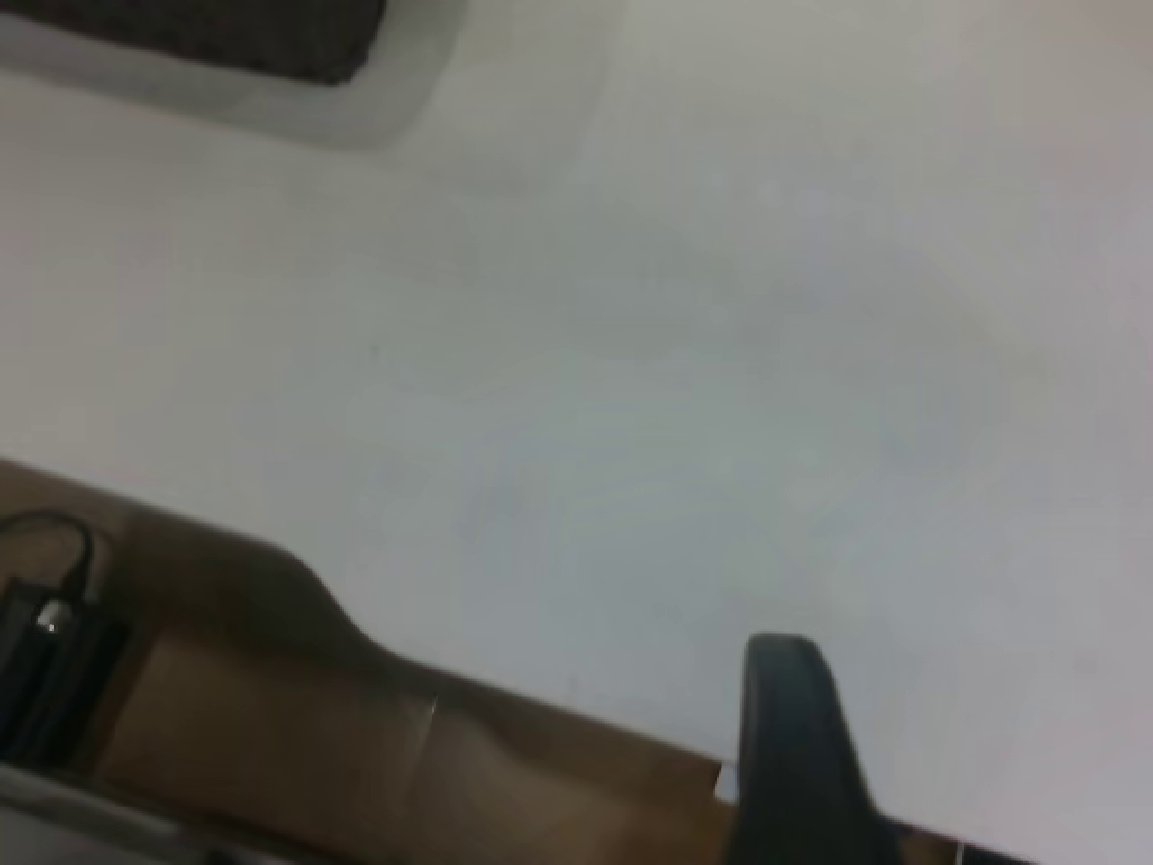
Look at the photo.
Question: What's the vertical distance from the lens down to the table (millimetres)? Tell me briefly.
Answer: It's 410mm up.

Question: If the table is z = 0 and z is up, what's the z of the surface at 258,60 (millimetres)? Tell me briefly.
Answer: It's 17mm up.

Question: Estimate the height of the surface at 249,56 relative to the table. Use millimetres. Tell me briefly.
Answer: Its height is 20mm.

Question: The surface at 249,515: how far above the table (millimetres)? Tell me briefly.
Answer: It's 0mm up.

